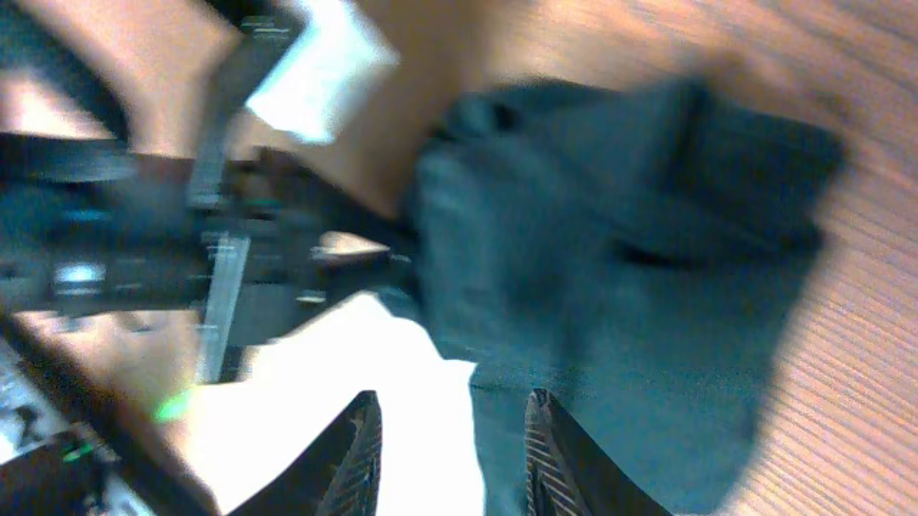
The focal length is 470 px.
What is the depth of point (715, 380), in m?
0.19
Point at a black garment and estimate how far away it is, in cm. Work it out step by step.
Pixel: (610, 207)
Edges: (420, 252), (775, 346)
Span in pixels = sqrt((775 - 420)^2 + (346 - 252)^2) = 367 px
True span: about 15.7 cm
Depth = focal length * true span / span in pixels = 470 * 15.7 / 367 = 20.1 cm
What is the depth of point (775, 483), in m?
0.20
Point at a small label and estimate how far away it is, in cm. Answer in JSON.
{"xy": [336, 65], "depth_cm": 14.6}
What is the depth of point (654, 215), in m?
0.19
